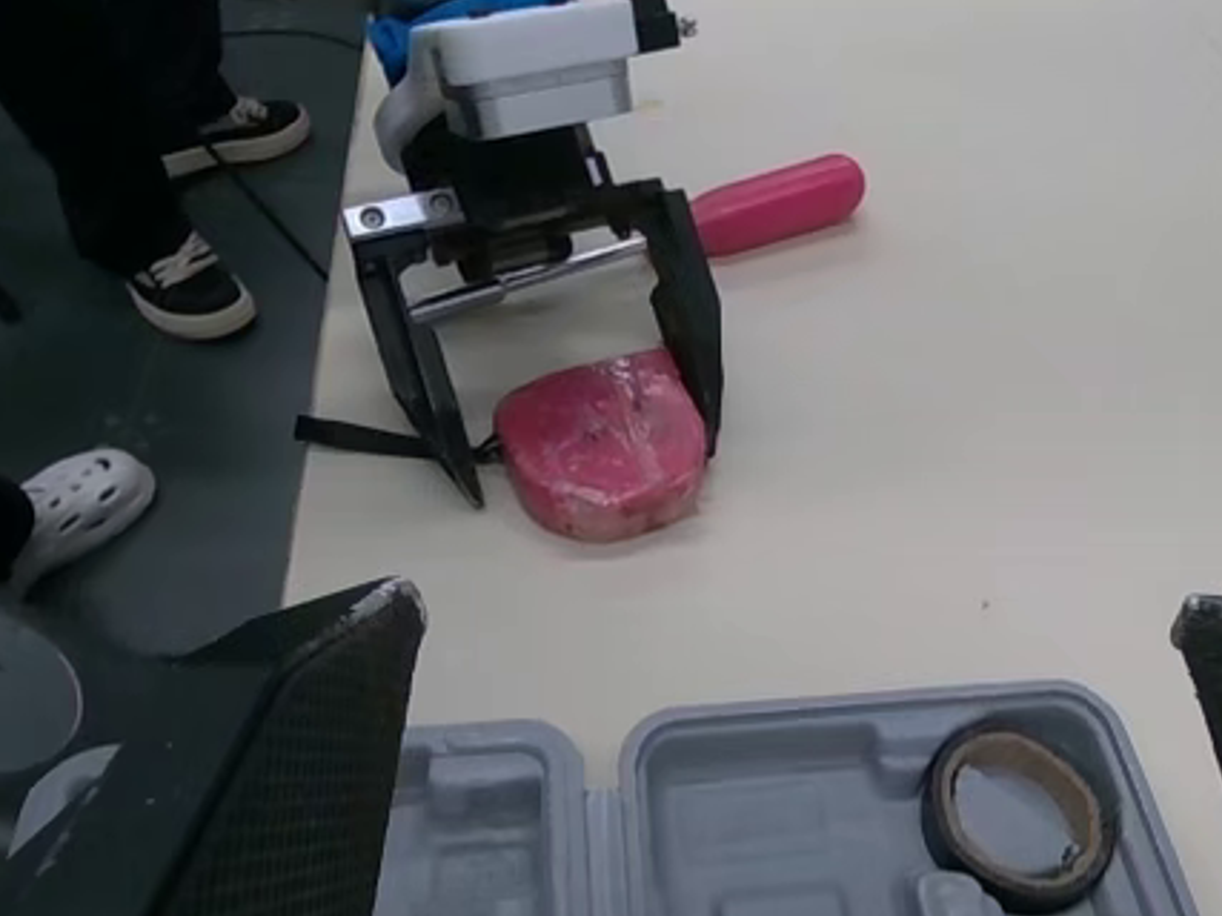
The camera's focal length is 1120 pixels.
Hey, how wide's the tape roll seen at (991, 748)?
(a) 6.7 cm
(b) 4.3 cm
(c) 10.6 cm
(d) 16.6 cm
(b) 4.3 cm
